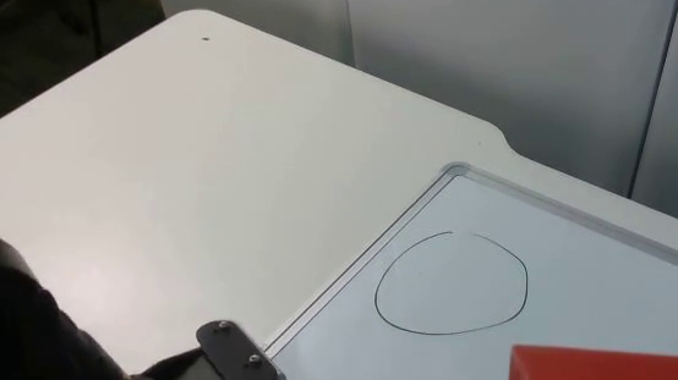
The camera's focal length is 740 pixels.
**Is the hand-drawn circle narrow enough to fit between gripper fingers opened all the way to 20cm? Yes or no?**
Yes.

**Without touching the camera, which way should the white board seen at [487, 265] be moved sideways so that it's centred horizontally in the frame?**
Left.

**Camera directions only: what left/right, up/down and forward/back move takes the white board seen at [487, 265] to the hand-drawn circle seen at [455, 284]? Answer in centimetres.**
3cm to the left, then 2cm down, then 1cm back.

